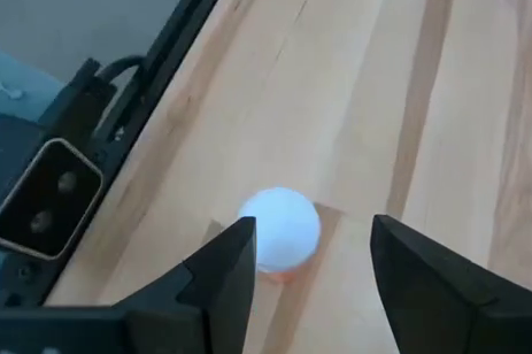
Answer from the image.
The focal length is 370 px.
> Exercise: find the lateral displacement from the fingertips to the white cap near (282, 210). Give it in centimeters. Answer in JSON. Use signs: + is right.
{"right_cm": -1.0}
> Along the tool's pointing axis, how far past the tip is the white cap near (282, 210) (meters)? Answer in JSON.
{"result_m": 0.012}
